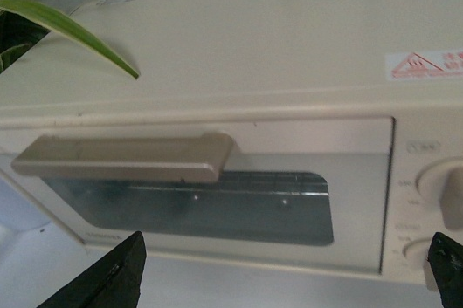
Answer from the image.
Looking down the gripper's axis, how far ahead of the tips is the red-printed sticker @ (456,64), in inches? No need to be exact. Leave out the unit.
3
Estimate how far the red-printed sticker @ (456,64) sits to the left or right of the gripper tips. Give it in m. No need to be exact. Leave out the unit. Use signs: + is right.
0.09
